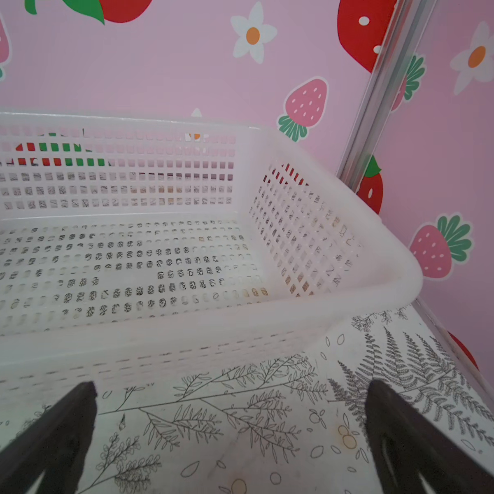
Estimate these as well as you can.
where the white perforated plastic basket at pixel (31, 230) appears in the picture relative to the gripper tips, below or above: Above.
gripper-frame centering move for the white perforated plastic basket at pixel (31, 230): Left by 20.7 centimeters / down by 3.5 centimeters.
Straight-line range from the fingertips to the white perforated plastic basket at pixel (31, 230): 29.3 centimeters.
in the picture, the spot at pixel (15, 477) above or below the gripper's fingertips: Below.
